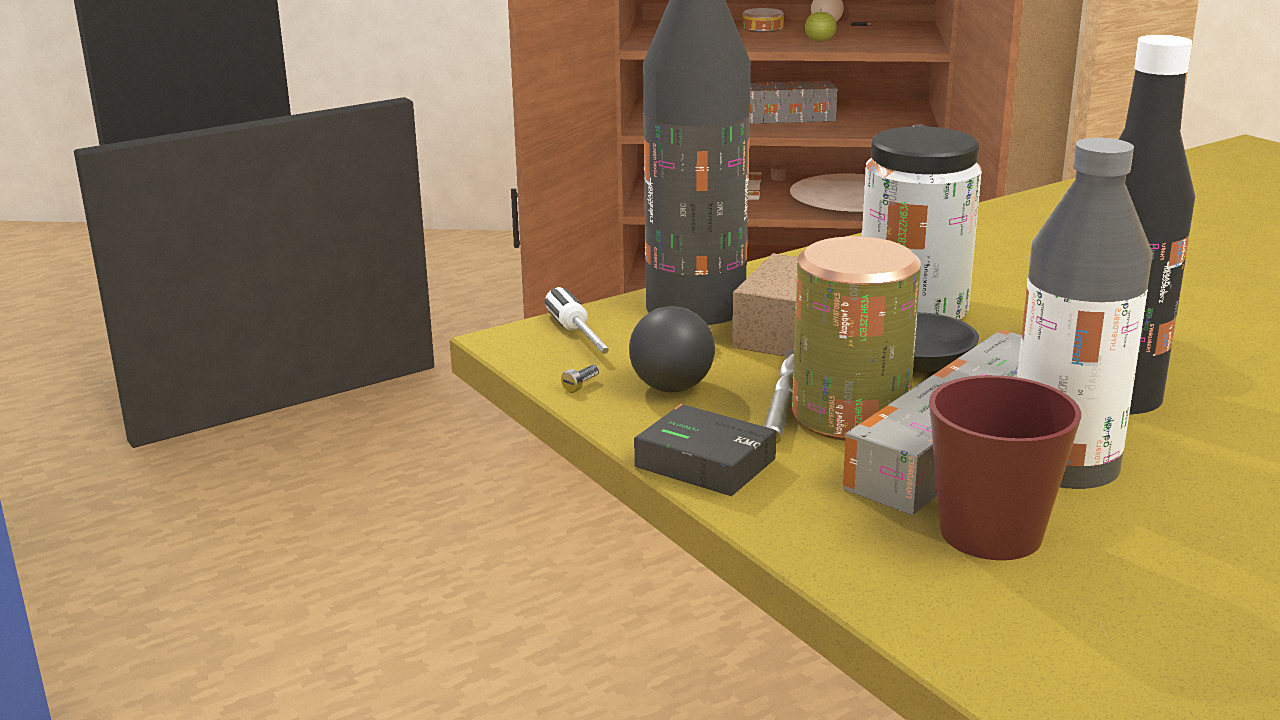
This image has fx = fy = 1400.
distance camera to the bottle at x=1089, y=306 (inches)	29.9
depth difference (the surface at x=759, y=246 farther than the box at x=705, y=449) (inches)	92.8
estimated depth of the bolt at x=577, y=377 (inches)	36.4
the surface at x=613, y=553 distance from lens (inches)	92.5
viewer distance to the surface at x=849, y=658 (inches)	27.3
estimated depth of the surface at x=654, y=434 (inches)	32.7
